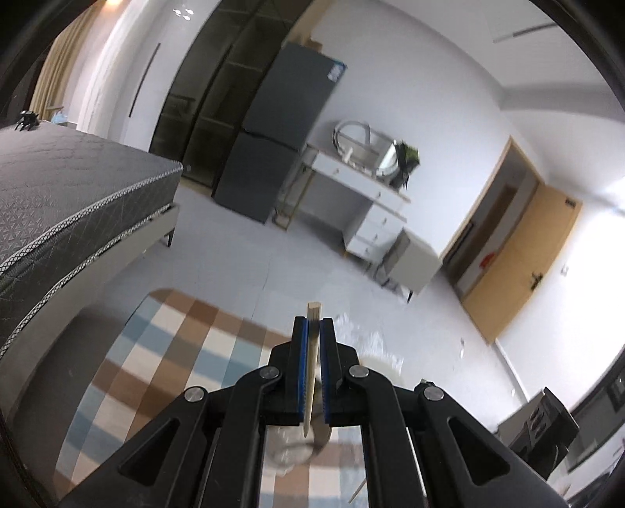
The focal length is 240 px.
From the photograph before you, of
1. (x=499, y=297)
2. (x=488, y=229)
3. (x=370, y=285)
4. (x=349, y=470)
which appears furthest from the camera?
(x=488, y=229)

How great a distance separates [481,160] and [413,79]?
3.611ft

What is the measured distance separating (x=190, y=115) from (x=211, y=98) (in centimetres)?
23.1

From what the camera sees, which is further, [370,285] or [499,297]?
[499,297]

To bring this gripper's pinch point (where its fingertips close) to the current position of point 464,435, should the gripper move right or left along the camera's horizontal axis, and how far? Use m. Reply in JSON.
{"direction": "right", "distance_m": 0.042}

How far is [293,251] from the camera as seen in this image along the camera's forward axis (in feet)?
5.797

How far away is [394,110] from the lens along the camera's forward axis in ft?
5.847

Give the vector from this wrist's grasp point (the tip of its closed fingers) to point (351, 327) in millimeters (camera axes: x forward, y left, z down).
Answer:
(1180, -219, 305)

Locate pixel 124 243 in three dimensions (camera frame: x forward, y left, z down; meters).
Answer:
(0.670, 0.670, -0.083)

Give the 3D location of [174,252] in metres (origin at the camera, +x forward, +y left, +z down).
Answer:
(1.129, 0.728, -0.075)

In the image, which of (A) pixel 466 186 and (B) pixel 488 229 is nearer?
(A) pixel 466 186

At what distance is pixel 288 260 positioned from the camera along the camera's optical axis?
162.9 cm

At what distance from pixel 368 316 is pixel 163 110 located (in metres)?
2.339

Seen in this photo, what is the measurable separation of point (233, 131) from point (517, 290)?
3.306 metres

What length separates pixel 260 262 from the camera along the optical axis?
4.806ft

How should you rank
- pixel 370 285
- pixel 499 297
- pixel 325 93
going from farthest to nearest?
pixel 499 297 → pixel 370 285 → pixel 325 93

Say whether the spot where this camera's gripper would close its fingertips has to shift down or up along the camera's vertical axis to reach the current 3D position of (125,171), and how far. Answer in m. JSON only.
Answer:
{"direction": "up", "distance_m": 0.393}

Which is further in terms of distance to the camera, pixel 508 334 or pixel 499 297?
pixel 499 297

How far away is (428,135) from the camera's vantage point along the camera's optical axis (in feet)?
6.121

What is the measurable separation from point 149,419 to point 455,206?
277.8 centimetres

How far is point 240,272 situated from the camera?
50.85 inches

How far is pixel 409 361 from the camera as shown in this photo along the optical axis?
132.5 cm

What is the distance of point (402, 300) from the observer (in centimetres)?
199.0

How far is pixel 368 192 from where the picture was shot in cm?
176.7

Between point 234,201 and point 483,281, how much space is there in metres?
3.047

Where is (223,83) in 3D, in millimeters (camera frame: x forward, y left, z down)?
(1371, 687, -1419)

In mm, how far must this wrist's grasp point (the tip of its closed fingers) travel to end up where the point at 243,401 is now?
73
